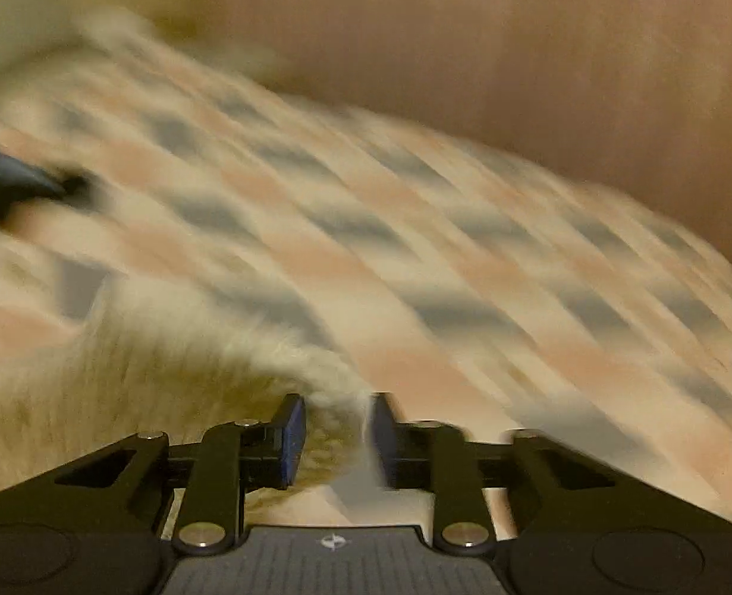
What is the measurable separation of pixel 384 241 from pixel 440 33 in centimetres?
113.5

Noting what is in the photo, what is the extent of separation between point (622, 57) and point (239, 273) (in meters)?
1.46

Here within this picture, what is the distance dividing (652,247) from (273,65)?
1515 millimetres

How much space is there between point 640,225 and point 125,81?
1398mm

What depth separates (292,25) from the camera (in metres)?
1.58

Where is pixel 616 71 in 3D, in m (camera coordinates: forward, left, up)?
(1.227, -0.890, 0.790)

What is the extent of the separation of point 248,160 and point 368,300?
464mm

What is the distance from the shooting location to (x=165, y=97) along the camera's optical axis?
937 millimetres

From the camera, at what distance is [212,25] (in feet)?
5.43

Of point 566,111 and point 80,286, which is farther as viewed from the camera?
point 566,111

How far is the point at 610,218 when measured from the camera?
965 mm

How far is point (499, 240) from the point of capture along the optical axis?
31.65 inches

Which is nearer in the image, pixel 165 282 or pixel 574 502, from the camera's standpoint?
pixel 574 502

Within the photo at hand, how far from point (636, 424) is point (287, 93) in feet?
5.64

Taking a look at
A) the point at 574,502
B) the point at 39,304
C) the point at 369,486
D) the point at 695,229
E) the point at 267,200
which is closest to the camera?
the point at 574,502

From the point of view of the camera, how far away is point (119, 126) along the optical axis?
82.5 cm

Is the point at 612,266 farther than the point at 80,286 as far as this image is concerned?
Yes

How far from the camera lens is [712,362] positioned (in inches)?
25.10

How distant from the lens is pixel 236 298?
0.60 metres

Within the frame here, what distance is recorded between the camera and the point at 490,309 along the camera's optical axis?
0.65 meters

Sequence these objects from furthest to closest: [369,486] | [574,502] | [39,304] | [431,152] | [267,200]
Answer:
1. [431,152]
2. [267,200]
3. [39,304]
4. [369,486]
5. [574,502]

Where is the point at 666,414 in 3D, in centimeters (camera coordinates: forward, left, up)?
(52.6, -44.3, -16.6)

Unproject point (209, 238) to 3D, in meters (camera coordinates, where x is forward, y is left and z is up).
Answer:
(0.684, 0.252, 0.096)
